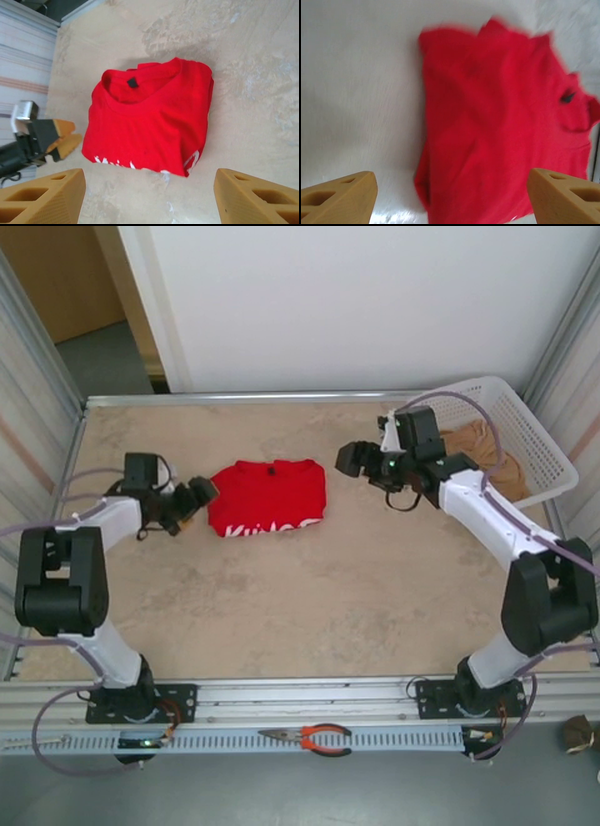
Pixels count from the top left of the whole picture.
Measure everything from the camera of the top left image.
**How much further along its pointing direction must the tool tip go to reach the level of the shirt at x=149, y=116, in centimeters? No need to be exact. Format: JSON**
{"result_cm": 17}

